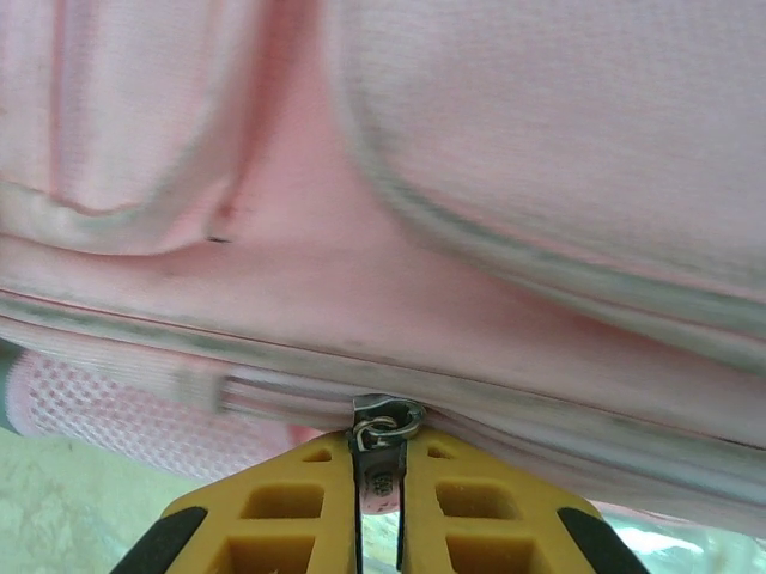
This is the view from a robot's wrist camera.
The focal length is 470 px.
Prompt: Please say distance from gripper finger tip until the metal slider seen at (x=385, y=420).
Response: Around 1.2 cm to the metal slider seen at (x=385, y=420).

